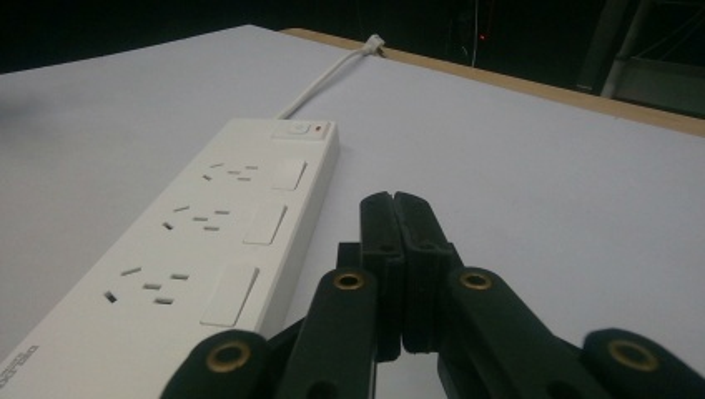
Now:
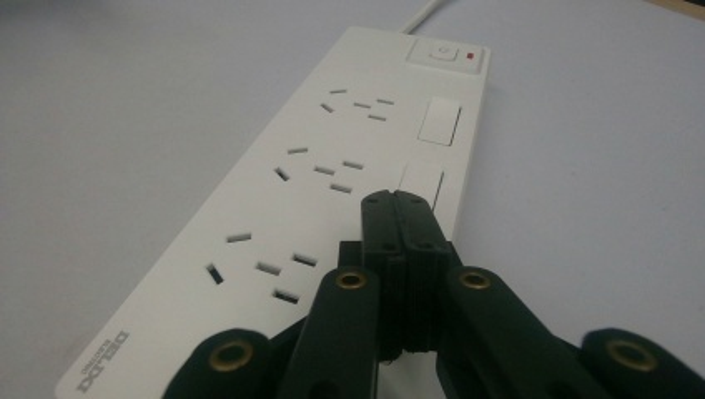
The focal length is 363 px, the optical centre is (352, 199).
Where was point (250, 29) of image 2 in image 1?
[155, 129]
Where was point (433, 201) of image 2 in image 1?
[276, 228]
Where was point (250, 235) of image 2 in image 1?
[140, 268]
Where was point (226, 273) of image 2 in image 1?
[120, 295]
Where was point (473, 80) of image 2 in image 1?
[318, 144]
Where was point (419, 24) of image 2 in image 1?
[294, 111]
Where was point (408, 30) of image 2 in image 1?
[283, 117]
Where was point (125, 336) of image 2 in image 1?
[35, 348]
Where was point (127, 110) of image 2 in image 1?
[43, 204]
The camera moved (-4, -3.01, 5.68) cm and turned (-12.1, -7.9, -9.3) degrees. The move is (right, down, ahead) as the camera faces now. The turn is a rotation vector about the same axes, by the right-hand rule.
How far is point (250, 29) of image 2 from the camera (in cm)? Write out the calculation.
Match in image 1: (155, 129)
Lens distortion: small
Corrected for the turn = (155, 129) rotated by (12.1, 7.9, 9.3) degrees = (224, 24)
Disparity in x = 224 − 250 = -26 px
Pixels from centre = 224 − 352 = -128 px
Depth = (focal length × move right − pixels from centre × move ahead) ÷ disparity = (363 × (-4) − (-128) × 5.68) ÷ (-26) = (-1452 − (-727.04)) ÷ (-26) = -724.96 ÷ (-26) = 27.9 cm
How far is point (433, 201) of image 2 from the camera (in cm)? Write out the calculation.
Match in image 1: (276, 228)
Lens distortion: small
Corrected for the turn = (276, 228) rotated by (12.1, 7.9, 9.3) degrees = (329, 143)
Disparity in x = 329 − 433 = -104 px
Pixels from centre = 329 − 352 = -23 px
Depth = (focal length × move right − pixels from centre × move ahead) ÷ disparity = (363 × (-4) − (-23) × 5.68) ÷ (-104) = (-1452 − (-130.64)) ÷ (-104) = -1321.36 ÷ (-104) = 12.7 cm
